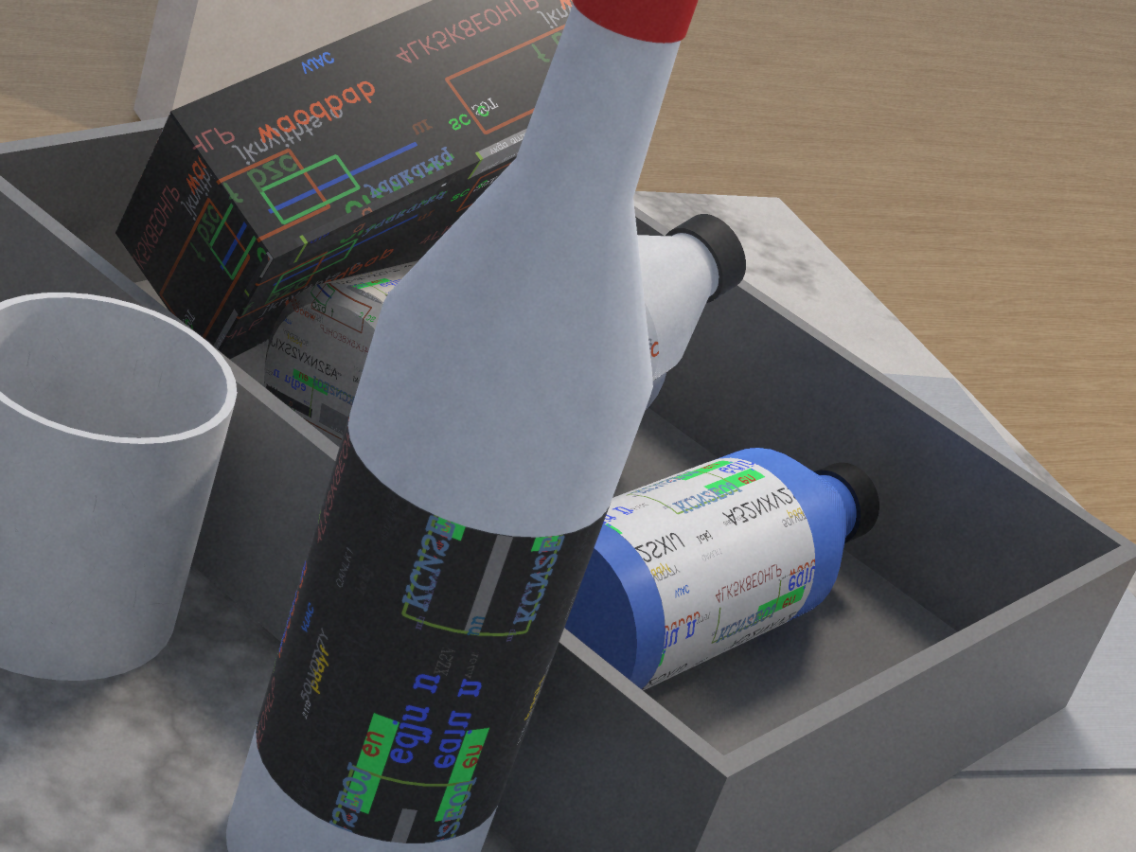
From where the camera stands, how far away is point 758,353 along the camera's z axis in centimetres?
97.9

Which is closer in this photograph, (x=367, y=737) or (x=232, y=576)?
(x=367, y=737)

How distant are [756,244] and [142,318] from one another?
0.48 metres

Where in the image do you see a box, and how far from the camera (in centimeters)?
[335, 161], 84.7 centimeters

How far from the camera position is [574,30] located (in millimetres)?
598

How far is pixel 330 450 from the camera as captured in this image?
78.5 centimetres

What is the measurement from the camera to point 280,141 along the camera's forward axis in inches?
33.15

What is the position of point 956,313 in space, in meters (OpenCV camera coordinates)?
(0.491, -0.142, 3.059)

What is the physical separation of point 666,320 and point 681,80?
2651 mm

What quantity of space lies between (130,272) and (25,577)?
253 millimetres

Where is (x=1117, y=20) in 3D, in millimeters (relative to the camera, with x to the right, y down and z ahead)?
(980, -724, 4321)

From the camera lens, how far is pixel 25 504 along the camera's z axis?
28.97 inches

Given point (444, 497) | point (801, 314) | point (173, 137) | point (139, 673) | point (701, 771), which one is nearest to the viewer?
point (444, 497)

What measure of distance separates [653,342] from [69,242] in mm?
207

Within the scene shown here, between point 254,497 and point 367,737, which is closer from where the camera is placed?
point 367,737

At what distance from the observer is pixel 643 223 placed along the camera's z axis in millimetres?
1003

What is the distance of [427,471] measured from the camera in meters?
0.63

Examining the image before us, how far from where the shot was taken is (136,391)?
0.81 meters
